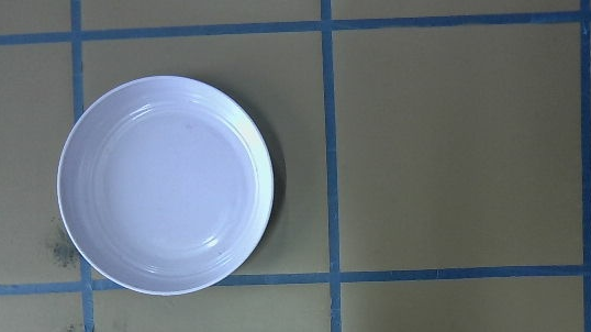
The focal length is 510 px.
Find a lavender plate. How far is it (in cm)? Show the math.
Location: (165, 183)
Edges: (165, 76), (165, 295)
Size in pixels = 295 - 76 = 219 px
True size ≈ 19.9 cm
Distance from the camera = focal length × true size / size in pixels = 510 × 19.9 / 219 = 46.3 cm
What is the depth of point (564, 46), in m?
0.475
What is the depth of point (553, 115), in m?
0.477
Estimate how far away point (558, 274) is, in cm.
48.0
